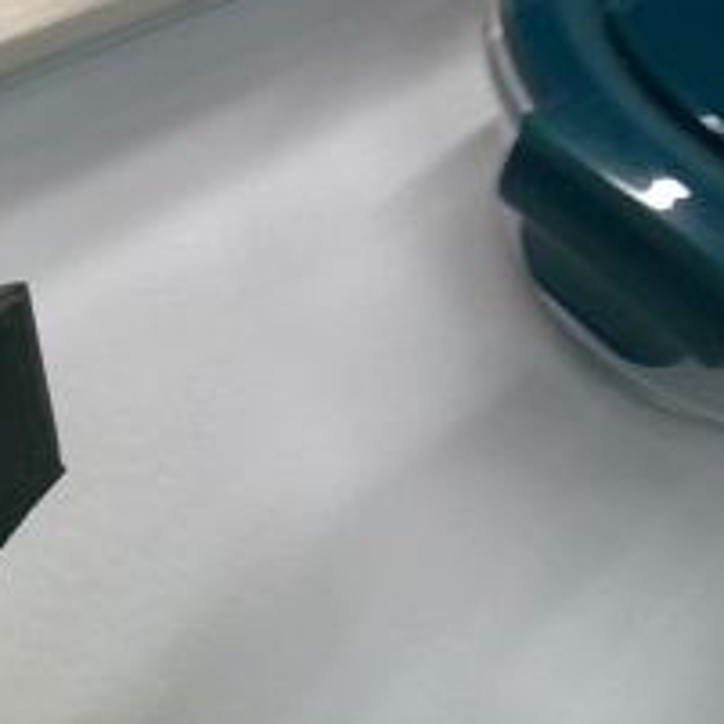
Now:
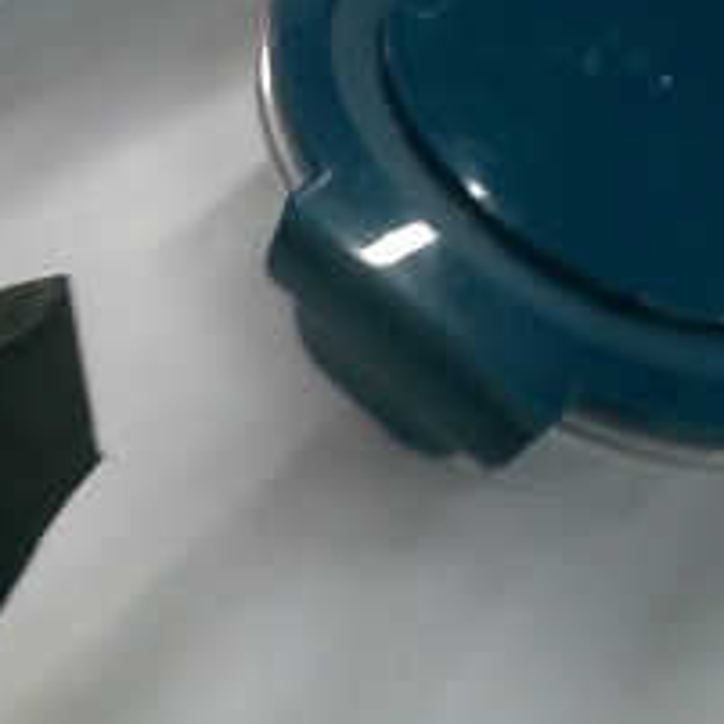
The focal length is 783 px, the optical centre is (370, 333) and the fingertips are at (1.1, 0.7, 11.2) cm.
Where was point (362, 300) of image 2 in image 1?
[590, 207]
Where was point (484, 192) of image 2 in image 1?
[709, 115]
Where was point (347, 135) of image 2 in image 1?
[574, 67]
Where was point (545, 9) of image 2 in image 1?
out of view
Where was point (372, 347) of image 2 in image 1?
[599, 254]
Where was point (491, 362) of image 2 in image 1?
[719, 255]
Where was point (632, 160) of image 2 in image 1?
out of view
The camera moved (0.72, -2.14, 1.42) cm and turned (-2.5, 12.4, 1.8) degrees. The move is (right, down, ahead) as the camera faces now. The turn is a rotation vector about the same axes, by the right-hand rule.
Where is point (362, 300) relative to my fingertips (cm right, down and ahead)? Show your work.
In image 1: (590, 207)
Lens distortion: small
With the camera's turn undone = (590, 207) rotated by (2.5, -12.4, -1.8) degrees = (412, 173)
Parallax in y = 173 - 300 = -127 px
Pixels from centre = 173 - 333 = -160 px
Depth = (focal length × move down - pixels from centre × move ahead) / parallax = (783 × (-2.14) - (-160) × 1.42) / (-127) = (-1675.62 - (-227.2)) / (-127) = -1448.42 / (-127) = 11.4 cm
Right of the camera = (x - centre x) × depth / focal length = (362 - 370) × 11.4 / 783 = -0.1 cm
Down from the camera = (y - centre y) × depth / focal length = (300 - 333) × 11.4 / 783 = -0.5 cm
From the fingertips = (right, down, depth) - fingertips = (-0.1, -0.5, 11.4) - (1.1, 0.7, 11.2) = (-1.2, -1.2, 0.2) cm
Between the fingers? maybe
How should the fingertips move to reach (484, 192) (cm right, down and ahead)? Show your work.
In image 1: (709, 115)
Lens distortion: small
With the camera's turn undone = (709, 115) rotated by (2.5, -12.4, -1.8) degrees = (518, 86)
Parallax in y = 86 - 192 = -106 px
Pixels from centre = 86 - 333 = -247 px
Depth = (focal length × move down - pixels from centre × move ahead) / parallax = (783 × (-2.14) - (-247) × 1.42) / (-106) = (-1675.62 - (-350.74)) / (-106) = -1324.88 / (-106) = 12.5 cm
Right of the camera = (x - centre x) × depth / focal length = (484 - 370) × 12.5 / 783 = 1.8 cm
Down from the camera = (y - centre y) × depth / focal length = (192 - 333) × 12.5 / 783 = -2.3 cm
From the fingertips = (right, down, depth) - fingertips = (1.8, -2.3, 12.5) - (1.1, 0.7, 11.2) = (0.7, -3.0, 1.3) cm
Between the fingers? no
